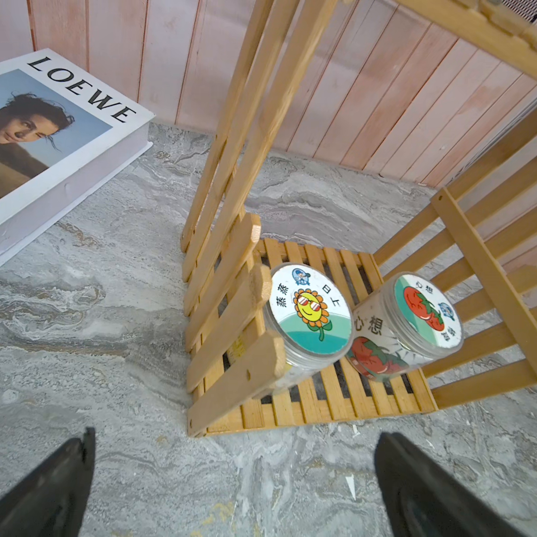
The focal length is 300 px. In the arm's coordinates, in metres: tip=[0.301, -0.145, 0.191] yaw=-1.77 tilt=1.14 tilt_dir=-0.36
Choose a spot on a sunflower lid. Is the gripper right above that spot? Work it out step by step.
Sunflower lid: at (309, 308)
Going straight down, the gripper lands at: (155, 485)
Gap right in the image ≈ 0.087 m
Gap up in the image ≈ 0.103 m
Image right, in the arm's axes = (cos(yaw), sin(yaw)) = (cos(-1.77), sin(-1.77)) = (-0.198, -0.980)
Image up, in the arm's axes = (-sin(yaw), cos(yaw)) = (0.980, -0.198)
Move = gap right × image right + gap up × image up = 0.087 × (-0.198, -0.980) + 0.103 × (0.980, -0.198) = (0.084, -0.106) m
New position = tip + move = (0.301, -0.145) + (0.084, -0.106) = (0.385, -0.251) m
Distance to move = √(0.084² + (-0.106)²) = 0.135 m
Lined up (within 0.02 m)? 0.135 ≥ 0.02, so no
